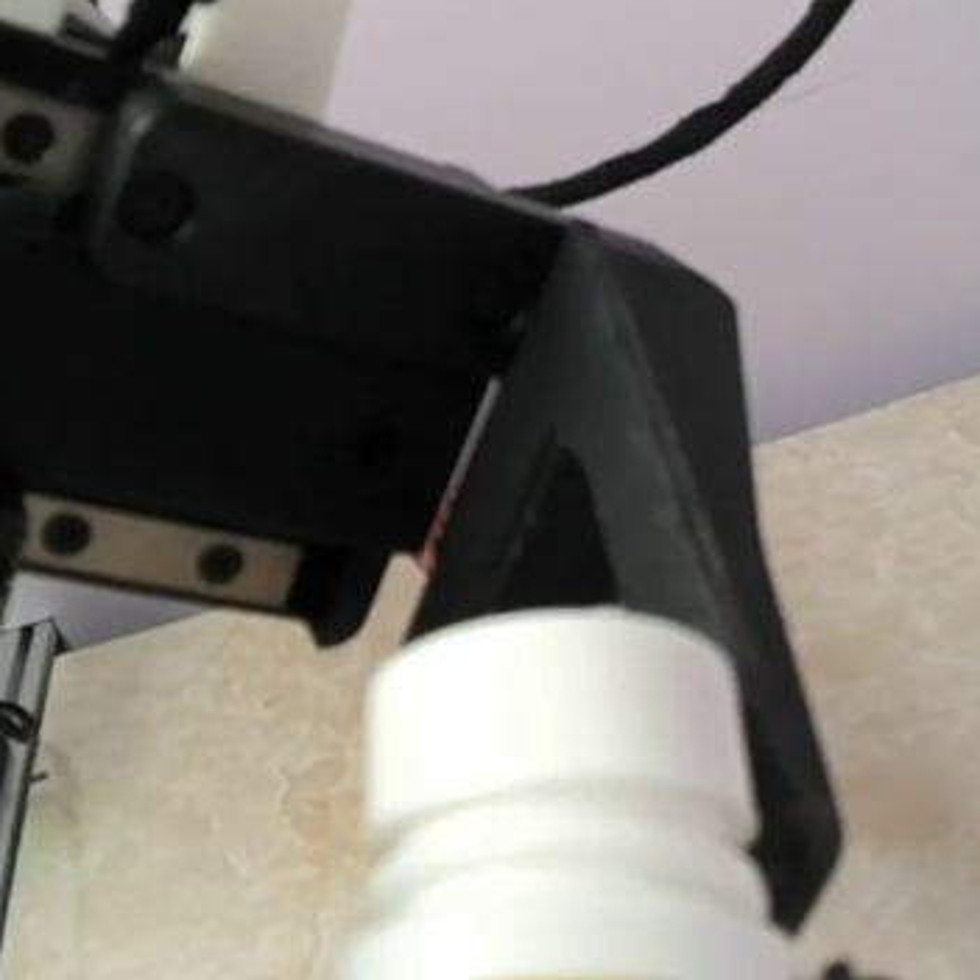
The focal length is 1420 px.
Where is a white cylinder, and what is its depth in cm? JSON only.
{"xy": [562, 811], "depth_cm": 8.8}
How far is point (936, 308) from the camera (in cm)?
84.9
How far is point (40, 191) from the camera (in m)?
0.150
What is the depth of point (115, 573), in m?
0.168
